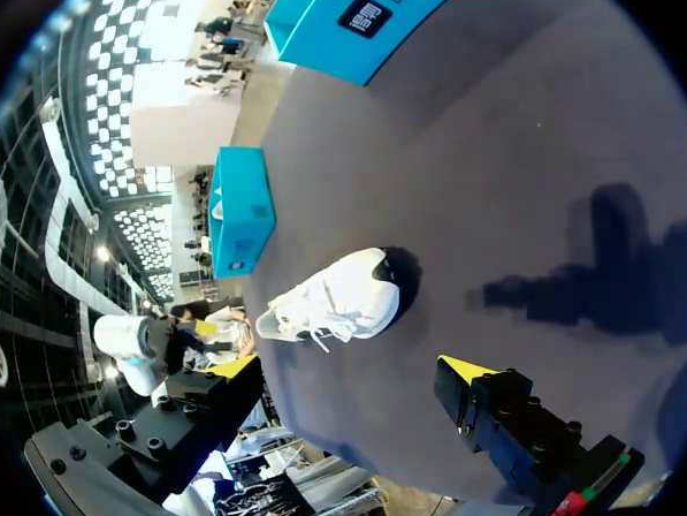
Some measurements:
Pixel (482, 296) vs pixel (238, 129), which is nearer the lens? Pixel (482, 296) is the nearer one.
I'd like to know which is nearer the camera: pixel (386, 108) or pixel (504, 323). The closer one is pixel (504, 323).
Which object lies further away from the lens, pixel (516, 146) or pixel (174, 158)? It would be pixel (174, 158).
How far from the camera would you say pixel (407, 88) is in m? I'd say 0.245 m.
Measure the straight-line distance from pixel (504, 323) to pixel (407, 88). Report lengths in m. Looks like 0.291 m.
